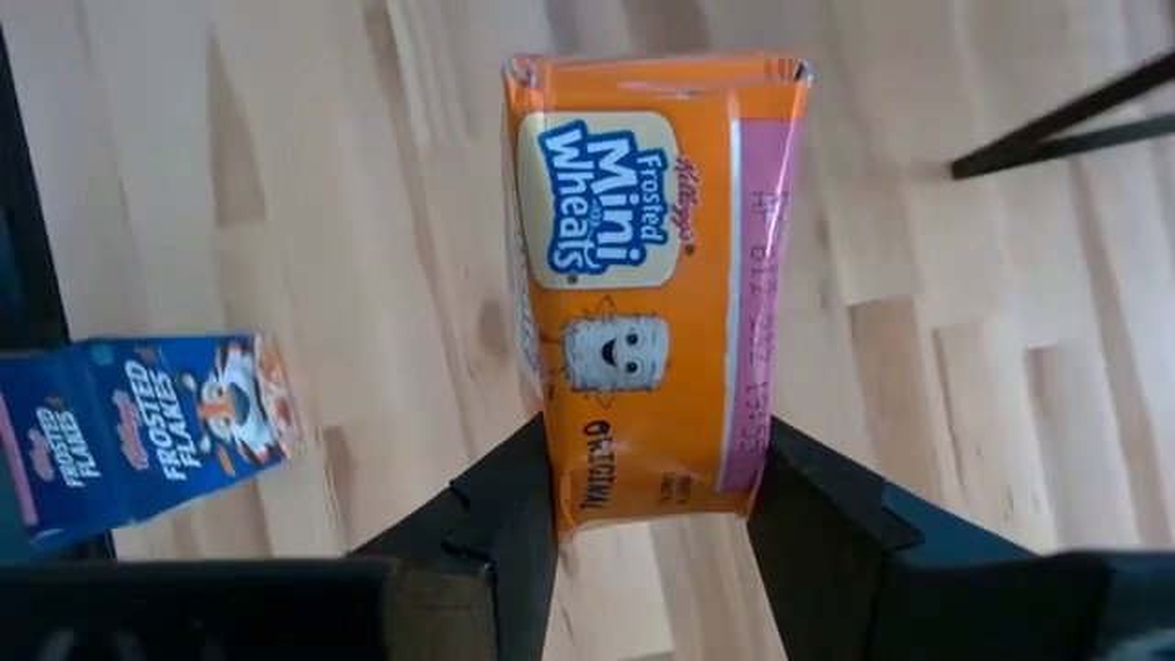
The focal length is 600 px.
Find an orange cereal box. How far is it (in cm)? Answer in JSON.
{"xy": [650, 140], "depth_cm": 7.5}
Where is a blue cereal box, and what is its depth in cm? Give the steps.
Pixel: (144, 421)
Endpoints: (124, 337), (171, 507)
Size in pixels = sqrt((171 - 124)**2 + (507 - 337)**2) = 176 px
True size ~ 7.3 cm
Depth = focal length * true size / size in pixels = 600 * 7.3 / 176 = 24.9 cm
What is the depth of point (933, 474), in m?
0.335
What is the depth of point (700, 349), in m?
0.081
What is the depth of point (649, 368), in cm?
8.1
